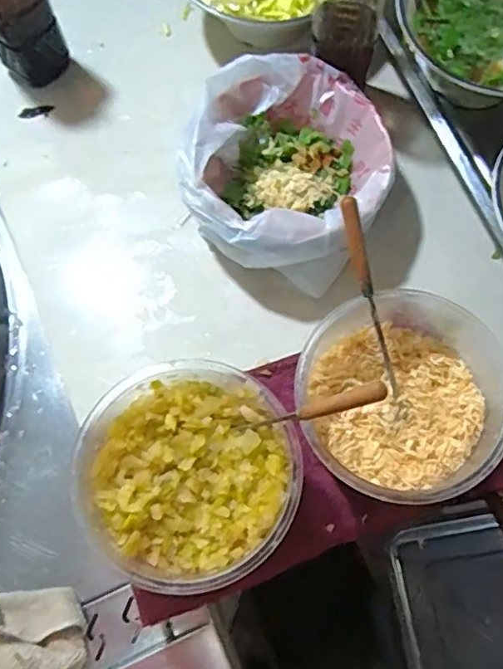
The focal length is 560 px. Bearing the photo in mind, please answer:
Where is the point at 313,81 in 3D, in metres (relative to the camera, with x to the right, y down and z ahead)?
(0.060, -0.238, 0.541)

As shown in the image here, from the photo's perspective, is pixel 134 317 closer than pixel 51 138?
Yes

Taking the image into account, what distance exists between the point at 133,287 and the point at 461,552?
63.8cm

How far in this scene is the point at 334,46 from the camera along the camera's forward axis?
513mm

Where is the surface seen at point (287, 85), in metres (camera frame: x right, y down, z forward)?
(0.035, -0.230, 0.533)

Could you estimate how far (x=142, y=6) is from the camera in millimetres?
658

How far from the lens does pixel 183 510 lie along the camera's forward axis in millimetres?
412

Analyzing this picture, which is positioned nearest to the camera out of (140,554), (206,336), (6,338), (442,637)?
(140,554)

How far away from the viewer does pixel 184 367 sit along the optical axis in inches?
16.74

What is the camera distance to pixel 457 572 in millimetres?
819

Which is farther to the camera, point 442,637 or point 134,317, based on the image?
point 442,637

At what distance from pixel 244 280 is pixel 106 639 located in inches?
13.69

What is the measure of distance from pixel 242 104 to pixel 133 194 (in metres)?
0.14

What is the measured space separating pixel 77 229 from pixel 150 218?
7.1 centimetres

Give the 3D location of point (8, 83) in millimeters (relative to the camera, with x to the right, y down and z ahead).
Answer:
(-252, -261, 612)

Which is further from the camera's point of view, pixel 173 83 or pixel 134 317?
pixel 173 83

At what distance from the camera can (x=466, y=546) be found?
824 mm

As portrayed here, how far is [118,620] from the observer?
0.49 metres

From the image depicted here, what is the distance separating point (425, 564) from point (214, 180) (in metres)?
0.64

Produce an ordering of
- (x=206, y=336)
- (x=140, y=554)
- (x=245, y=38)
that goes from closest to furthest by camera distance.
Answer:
(x=140, y=554) → (x=206, y=336) → (x=245, y=38)

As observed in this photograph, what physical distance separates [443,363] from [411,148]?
255 mm

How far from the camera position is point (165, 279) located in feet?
1.79

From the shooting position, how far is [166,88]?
0.62m
